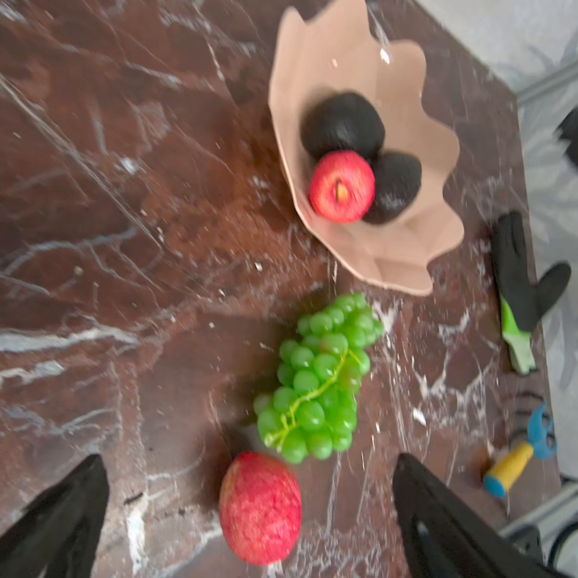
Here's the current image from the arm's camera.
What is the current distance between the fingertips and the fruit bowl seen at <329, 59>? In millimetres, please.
342 mm.
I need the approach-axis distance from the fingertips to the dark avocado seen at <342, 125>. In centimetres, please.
24.9 cm.
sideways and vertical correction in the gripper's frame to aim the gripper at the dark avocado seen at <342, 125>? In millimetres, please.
Right: 85 mm, then up: 79 mm.
